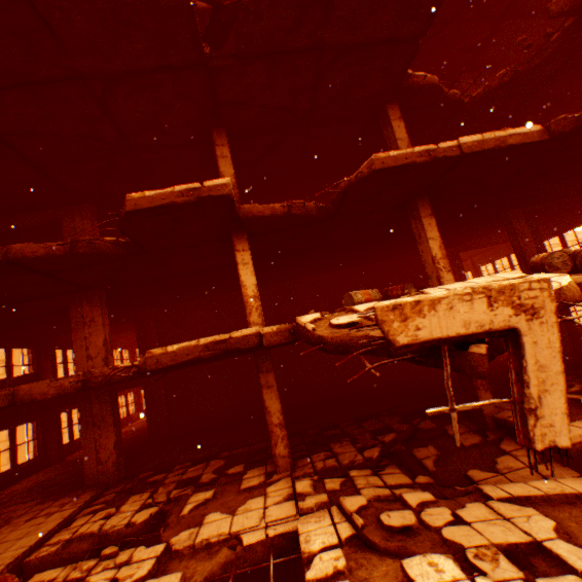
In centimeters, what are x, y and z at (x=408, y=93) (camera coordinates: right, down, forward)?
(334, -562, 905)

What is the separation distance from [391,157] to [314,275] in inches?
374

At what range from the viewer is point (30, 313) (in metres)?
10.5

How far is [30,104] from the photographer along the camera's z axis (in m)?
6.88

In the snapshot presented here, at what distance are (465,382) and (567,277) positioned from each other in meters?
4.04

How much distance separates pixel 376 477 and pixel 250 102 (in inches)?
350

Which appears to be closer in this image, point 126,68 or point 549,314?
point 549,314

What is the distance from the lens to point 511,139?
696 centimetres

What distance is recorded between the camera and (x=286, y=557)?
4813 mm

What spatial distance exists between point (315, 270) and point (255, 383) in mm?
5803

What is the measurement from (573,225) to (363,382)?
39.4 ft

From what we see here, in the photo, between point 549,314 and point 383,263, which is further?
point 383,263

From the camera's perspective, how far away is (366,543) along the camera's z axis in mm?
4525

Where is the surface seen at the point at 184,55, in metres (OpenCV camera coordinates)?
(-2.15, -4.79, 6.53)

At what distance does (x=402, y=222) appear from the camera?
10795 mm

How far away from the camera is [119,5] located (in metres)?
5.39

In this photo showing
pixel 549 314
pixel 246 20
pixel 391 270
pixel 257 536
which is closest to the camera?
pixel 549 314

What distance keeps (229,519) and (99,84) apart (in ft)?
28.9

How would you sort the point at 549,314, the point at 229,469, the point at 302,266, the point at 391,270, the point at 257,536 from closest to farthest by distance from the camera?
the point at 549,314, the point at 257,536, the point at 229,469, the point at 302,266, the point at 391,270

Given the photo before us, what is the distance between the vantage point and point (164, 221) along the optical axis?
23.3 feet

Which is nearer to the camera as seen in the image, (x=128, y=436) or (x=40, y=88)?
(x=40, y=88)

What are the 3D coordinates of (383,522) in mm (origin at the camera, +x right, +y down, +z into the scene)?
(1304, 3258, 4747)

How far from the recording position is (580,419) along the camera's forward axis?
650 cm
